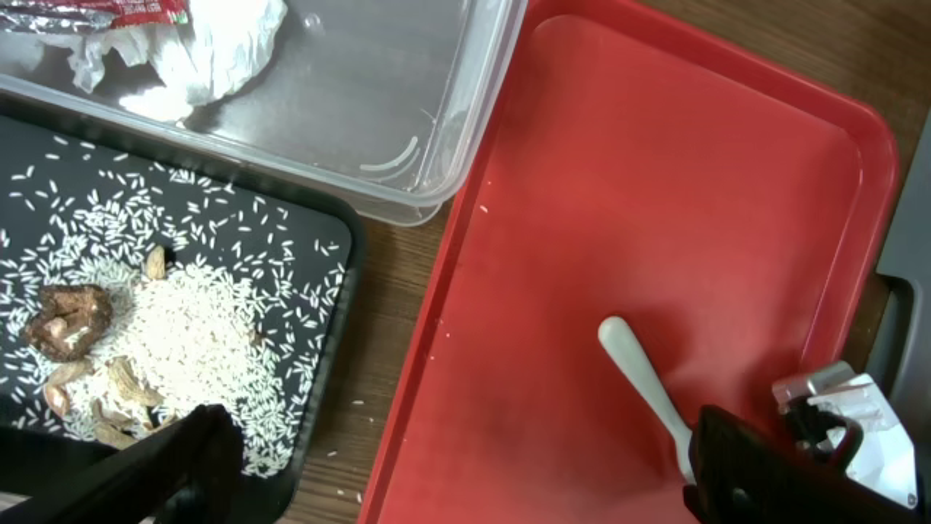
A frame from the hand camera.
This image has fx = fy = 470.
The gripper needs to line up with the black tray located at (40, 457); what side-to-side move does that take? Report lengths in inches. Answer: 9.2 in to the left, more or less.
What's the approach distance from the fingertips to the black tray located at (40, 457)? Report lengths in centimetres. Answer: The black tray located at (40, 457) is 11.1 cm ahead.
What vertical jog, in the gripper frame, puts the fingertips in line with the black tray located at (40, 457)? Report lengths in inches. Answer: The up/down move of the end effector in its own frame that lines it up with the black tray located at (40, 457) is 5.3 in down.
